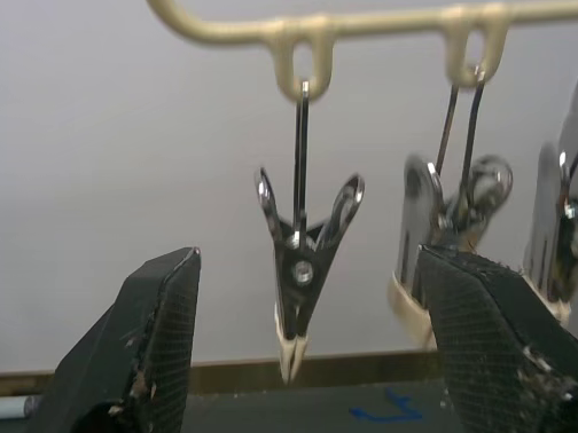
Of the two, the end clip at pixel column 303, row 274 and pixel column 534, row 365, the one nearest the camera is pixel column 534, row 365.
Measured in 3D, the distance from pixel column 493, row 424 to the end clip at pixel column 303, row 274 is 12.4 centimetres.
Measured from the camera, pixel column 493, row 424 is 7.1 centimetres away.
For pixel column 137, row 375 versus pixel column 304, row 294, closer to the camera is pixel column 137, row 375.
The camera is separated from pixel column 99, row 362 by 6.2 centimetres.
